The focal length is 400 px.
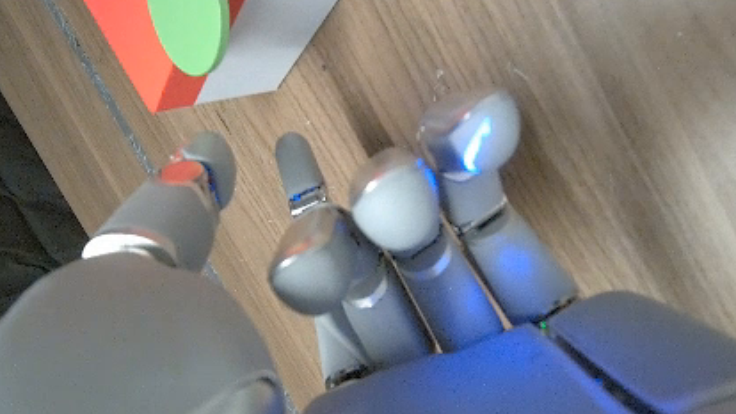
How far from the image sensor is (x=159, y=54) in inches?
7.33

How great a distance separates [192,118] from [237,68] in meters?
0.134

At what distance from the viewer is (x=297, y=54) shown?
0.766ft

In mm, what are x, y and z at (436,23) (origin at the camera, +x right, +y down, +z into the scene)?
(30, -73, 186)

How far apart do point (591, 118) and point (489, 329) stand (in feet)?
0.336

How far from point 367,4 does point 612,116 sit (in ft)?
0.390

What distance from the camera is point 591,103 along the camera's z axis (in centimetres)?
15.9

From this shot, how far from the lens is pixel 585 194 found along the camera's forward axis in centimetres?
16.9

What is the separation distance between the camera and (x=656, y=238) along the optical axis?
0.519ft

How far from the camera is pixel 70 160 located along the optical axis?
0.501 metres

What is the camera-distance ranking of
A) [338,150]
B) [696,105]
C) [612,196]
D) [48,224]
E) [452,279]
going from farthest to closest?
[48,224], [338,150], [612,196], [696,105], [452,279]

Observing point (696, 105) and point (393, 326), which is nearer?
point (393, 326)

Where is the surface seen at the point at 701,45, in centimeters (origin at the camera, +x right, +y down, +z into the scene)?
(10.8, -4.7, 13.8)

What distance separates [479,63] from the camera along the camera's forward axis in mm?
180

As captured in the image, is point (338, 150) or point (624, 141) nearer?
point (624, 141)

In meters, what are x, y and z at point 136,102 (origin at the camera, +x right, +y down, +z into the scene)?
(-0.209, -0.085, 0.366)

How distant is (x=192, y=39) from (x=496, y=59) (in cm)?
12.1

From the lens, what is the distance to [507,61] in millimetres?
173

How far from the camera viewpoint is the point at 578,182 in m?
0.169

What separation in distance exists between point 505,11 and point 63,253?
646 millimetres

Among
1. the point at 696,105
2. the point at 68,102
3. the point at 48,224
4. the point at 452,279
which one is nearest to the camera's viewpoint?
the point at 452,279

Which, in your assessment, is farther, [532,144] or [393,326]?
[532,144]

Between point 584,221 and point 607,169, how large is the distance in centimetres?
2.2
